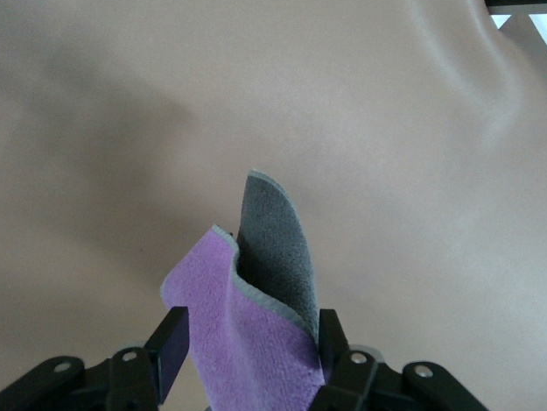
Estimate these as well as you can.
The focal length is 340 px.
- Tell me if point (473, 261) is nearer to the camera than 0.3 m.
- nope
- Which is farther away in this picture, point (95, 16) or point (397, 251)?
- point (397, 251)
- Estimate depth: point (12, 165).
- approximately 0.325 m
